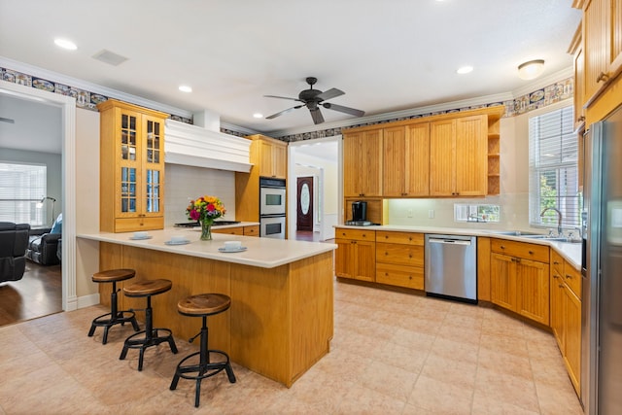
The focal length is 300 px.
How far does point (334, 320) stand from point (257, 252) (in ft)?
4.79

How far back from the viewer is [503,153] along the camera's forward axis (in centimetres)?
396

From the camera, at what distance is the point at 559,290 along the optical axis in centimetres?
242

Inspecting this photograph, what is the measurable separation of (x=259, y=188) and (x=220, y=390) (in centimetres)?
366

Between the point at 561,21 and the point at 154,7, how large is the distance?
3.11 metres

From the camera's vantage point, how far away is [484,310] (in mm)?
3486

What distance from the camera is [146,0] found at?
2131 mm

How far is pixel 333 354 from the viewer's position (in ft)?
8.08

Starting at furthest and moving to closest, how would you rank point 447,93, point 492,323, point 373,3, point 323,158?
1. point 323,158
2. point 447,93
3. point 492,323
4. point 373,3

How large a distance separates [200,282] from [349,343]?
54.6 inches

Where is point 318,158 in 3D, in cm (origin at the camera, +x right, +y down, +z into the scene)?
(22, -148, 923)

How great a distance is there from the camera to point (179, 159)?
433 centimetres

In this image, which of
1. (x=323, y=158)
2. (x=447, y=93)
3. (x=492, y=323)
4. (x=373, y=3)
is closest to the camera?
(x=373, y=3)

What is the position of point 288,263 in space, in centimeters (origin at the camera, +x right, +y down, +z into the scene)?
(-15, 37, 200)

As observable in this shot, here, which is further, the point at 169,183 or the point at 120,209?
the point at 169,183

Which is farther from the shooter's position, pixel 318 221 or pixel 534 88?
pixel 318 221

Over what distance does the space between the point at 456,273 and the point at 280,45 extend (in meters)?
3.22

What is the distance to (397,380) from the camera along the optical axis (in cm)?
211

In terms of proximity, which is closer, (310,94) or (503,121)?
(310,94)

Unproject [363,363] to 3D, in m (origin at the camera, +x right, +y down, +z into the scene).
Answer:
(0.41, 1.20, 2.32)

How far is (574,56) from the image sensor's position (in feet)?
7.75

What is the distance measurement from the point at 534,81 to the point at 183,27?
3788mm

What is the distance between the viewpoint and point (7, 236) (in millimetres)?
4387
